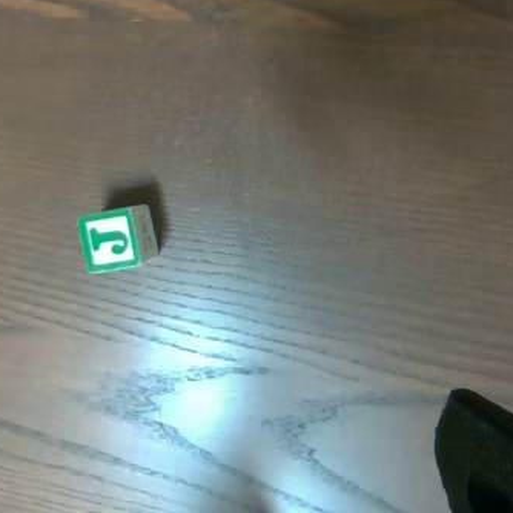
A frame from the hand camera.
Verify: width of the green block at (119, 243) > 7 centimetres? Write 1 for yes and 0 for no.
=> 0
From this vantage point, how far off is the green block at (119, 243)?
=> It's 9.7 inches away.
